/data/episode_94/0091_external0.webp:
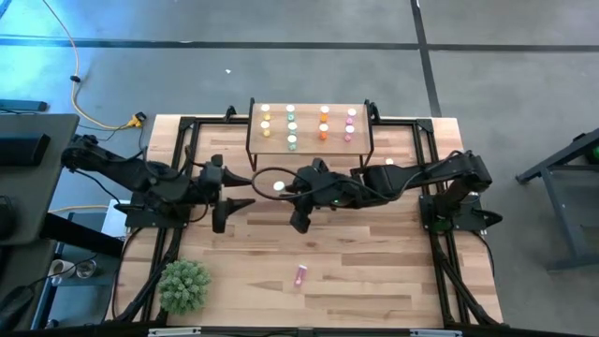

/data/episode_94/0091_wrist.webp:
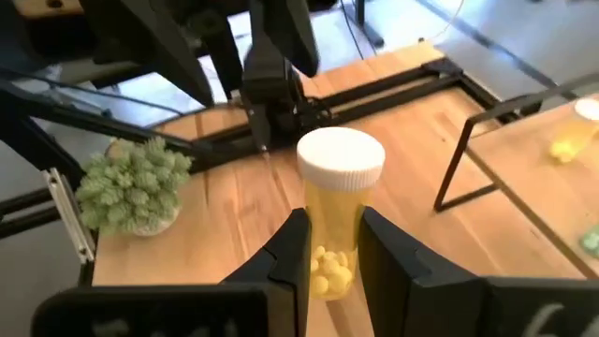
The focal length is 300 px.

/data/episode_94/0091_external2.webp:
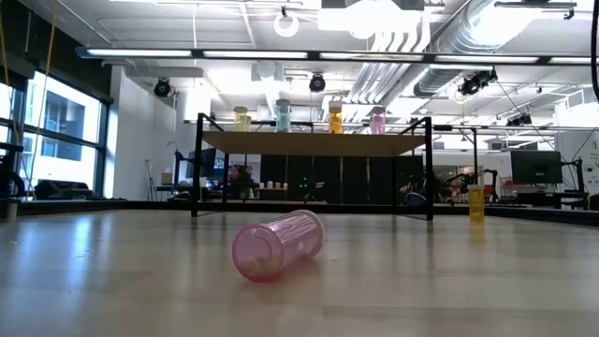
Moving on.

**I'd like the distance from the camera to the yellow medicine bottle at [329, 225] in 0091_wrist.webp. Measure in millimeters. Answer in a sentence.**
I'd estimate 100 millimetres.

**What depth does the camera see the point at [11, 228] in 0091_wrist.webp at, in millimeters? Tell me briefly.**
Roughly 512 millimetres from the viewpoint.

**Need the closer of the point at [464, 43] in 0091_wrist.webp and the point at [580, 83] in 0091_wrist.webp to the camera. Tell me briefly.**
The point at [580, 83] in 0091_wrist.webp, it seems.

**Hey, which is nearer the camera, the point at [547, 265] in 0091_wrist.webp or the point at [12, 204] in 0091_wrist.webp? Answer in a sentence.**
I'd say the point at [547, 265] in 0091_wrist.webp.

